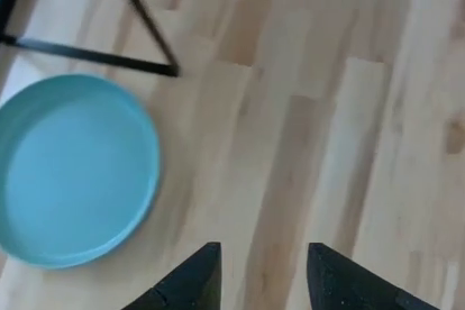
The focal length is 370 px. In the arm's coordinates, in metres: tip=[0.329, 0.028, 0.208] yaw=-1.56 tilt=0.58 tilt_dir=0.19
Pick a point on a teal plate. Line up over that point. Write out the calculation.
Teal plate: at (66, 169)
Spot straight below the gripper: (278, 272)
Offset right in the picture ≈ -0.203 m
Offset up in the picture ≈ 0.100 m
Picture right, in the arm's axes = (cos(yaw), sin(yaw)) = (cos(-1.56), sin(-1.56)) = (0.011, -1.000)
Picture up, in the arm's axes = (-sin(yaw), cos(yaw)) = (1.000, 0.011)
Move = offset right · picture right + offset up · picture up = -0.203 · (0.011, -1.000) + 0.100 · (1.000, 0.011) = (0.098, 0.204) m
Target = tip + move = (0.329, 0.028) + (0.098, 0.204) = (0.427, 0.232) m
Length of the move = √(0.098² + 0.204²) = 0.226 m
Lined up before the move (within 0.02 m)? 0.226 ≥ 0.02, so no
